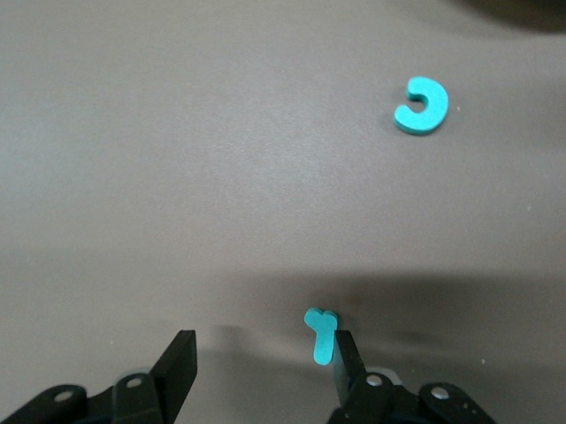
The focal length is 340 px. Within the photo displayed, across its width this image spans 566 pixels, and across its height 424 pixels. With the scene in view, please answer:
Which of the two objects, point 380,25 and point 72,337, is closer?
point 380,25

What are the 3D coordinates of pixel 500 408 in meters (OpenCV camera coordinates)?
(0.101, 0.091, 0.160)

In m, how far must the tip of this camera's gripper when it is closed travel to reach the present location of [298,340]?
0.021

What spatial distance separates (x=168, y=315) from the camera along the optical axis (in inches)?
7.40

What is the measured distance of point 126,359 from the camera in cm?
19.2

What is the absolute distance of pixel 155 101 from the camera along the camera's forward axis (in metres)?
0.189

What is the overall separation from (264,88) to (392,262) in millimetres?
110

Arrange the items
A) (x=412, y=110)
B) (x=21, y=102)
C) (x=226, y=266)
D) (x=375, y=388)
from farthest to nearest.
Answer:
(x=21, y=102) → (x=226, y=266) → (x=412, y=110) → (x=375, y=388)

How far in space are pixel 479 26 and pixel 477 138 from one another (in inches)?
2.10

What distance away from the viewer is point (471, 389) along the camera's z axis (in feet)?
0.532

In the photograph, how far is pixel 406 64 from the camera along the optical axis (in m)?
0.167

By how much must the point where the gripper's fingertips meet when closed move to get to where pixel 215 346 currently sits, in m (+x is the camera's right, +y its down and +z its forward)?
(-0.027, 0.008, 0.019)

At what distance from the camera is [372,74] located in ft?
0.557

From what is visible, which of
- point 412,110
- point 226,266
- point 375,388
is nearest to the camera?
point 375,388

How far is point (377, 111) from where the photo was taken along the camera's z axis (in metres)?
0.170

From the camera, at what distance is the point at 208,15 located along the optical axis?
0.604 feet

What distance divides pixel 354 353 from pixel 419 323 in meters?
0.051

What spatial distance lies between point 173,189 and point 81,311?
0.297 feet

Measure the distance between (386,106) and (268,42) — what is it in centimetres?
7.0

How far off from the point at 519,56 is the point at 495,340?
13.4cm

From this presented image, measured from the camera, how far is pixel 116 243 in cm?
19.3

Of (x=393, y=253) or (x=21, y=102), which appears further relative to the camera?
(x=21, y=102)

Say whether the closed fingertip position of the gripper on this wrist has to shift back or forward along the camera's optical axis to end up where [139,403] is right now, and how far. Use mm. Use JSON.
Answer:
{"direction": "back", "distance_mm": 66}

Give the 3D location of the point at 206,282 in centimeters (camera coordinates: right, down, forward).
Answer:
(-4.3, 3.6, 18.4)

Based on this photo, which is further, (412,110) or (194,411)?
(194,411)

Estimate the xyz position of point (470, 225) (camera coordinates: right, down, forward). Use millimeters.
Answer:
(88, 5, 162)

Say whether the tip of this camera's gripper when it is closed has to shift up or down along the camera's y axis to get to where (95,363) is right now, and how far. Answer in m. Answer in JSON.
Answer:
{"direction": "down", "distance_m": 0.023}
